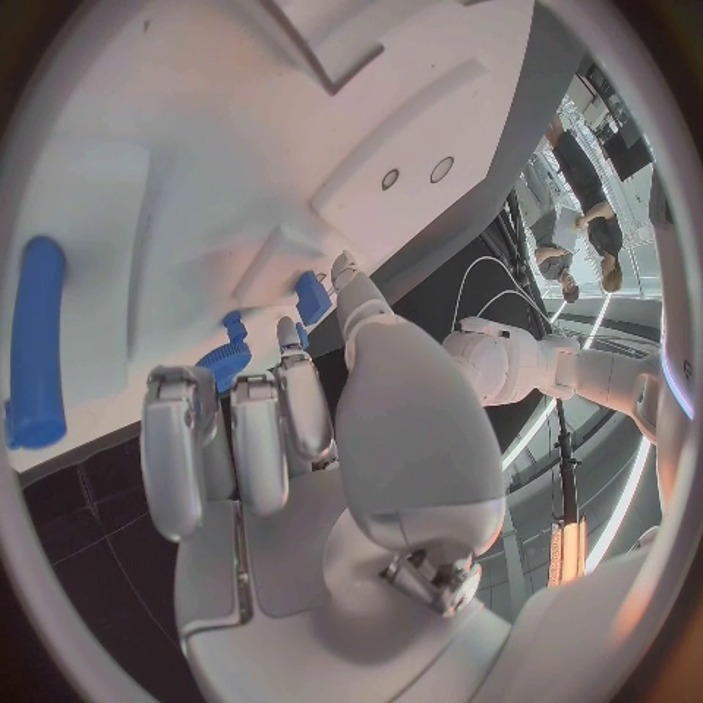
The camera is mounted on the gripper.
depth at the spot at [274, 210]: 3.2 inches
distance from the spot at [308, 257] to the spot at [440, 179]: 4.5 inches
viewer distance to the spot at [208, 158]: 1.7 inches
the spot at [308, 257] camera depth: 4.9 inches
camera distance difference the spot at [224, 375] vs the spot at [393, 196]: 1.8 inches
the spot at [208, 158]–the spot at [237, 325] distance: 3.9 inches
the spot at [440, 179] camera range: 4.8 inches
